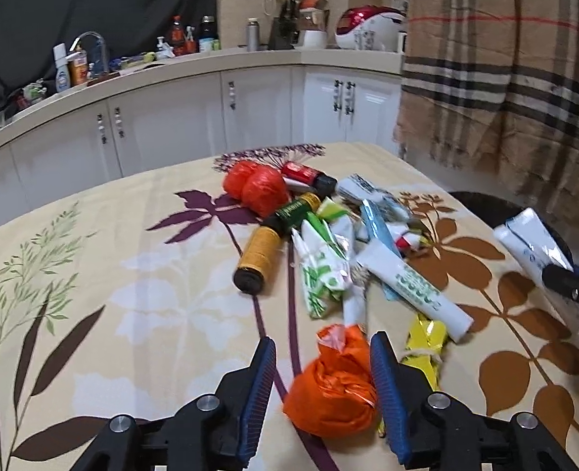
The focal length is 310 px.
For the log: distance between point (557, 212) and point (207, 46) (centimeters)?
I'd say 171.3 centimetres.
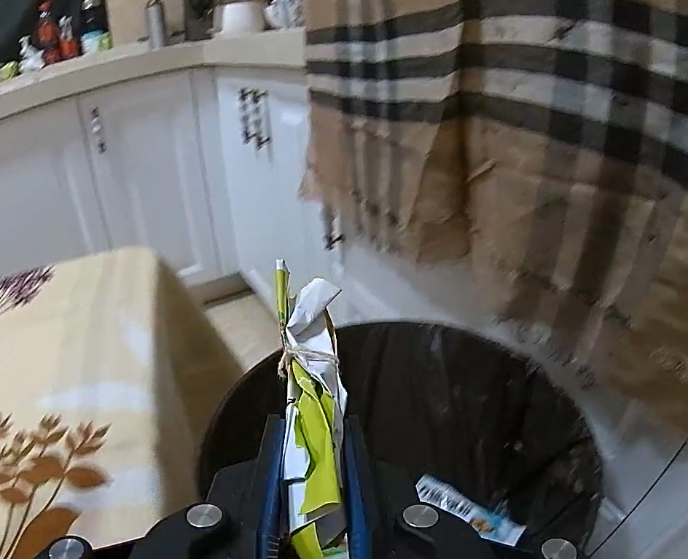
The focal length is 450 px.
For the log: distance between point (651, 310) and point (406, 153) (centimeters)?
I'd say 25.4 centimetres.
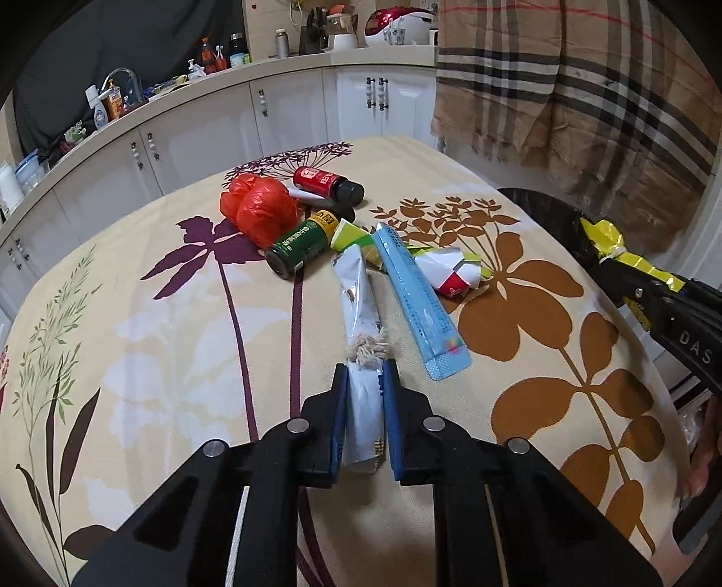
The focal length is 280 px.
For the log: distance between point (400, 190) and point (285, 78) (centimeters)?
I'd say 96.6 centimetres.
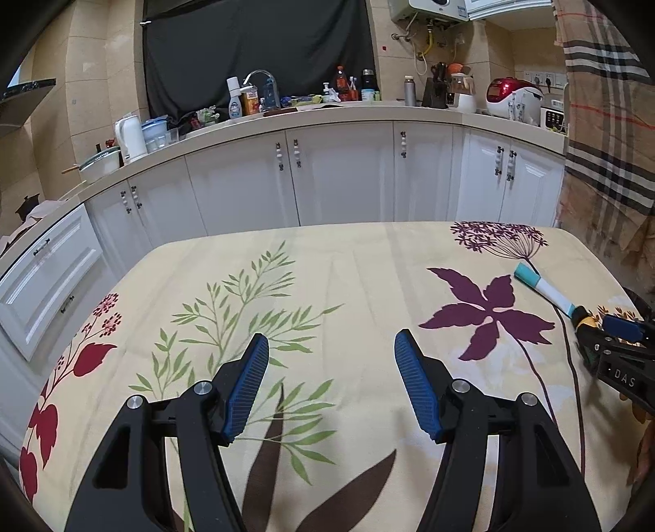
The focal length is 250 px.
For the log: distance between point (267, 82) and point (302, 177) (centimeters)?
I'd say 75.6 centimetres.
